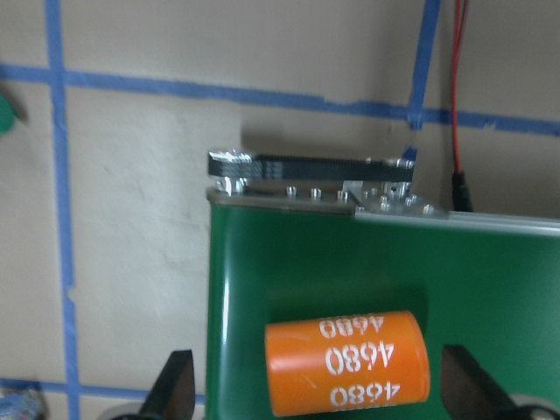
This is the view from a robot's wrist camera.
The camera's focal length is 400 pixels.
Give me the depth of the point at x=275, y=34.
27.6 centimetres
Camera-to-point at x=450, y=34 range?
27.8 centimetres
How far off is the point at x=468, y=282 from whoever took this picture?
24.1 centimetres
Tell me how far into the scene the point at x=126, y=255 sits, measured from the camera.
31.4 centimetres
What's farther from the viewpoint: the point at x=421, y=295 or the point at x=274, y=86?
The point at x=274, y=86
